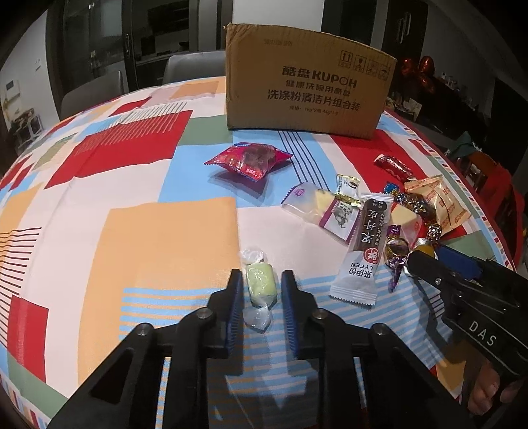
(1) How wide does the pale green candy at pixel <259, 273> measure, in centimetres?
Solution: 1.6 centimetres
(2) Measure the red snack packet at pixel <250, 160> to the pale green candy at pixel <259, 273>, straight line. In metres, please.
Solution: 0.101 metres
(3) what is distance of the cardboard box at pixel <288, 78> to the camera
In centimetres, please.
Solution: 20.0 centimetres
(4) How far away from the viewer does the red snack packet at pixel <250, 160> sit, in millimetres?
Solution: 173 millimetres
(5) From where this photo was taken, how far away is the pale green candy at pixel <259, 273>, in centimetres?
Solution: 12.2 centimetres
